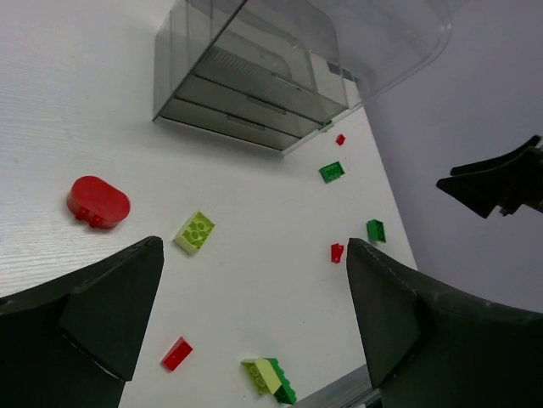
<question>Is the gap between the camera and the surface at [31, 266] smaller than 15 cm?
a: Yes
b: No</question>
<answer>b</answer>
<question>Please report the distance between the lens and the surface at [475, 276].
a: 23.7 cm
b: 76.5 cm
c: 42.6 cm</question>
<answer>b</answer>
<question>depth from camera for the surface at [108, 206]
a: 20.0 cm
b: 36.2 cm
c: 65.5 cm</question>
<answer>b</answer>
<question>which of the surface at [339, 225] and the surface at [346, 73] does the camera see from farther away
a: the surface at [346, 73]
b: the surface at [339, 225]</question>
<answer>b</answer>
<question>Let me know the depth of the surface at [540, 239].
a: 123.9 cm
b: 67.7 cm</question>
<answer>b</answer>
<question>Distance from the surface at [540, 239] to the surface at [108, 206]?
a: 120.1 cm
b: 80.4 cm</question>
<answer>b</answer>
